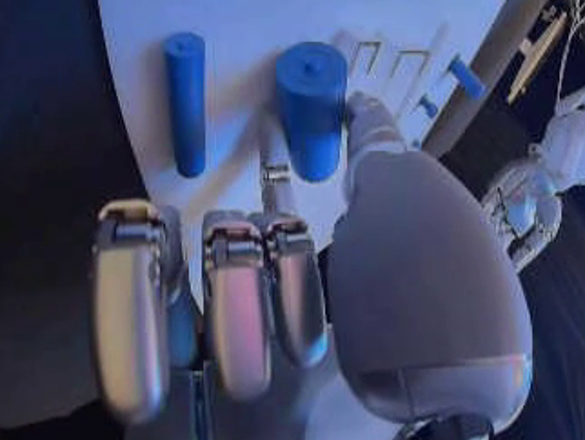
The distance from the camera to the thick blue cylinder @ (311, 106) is 10.3cm.
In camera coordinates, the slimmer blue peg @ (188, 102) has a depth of 7.5cm.
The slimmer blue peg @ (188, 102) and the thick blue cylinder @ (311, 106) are 5.0cm apart.
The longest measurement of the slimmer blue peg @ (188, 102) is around 4.8cm.
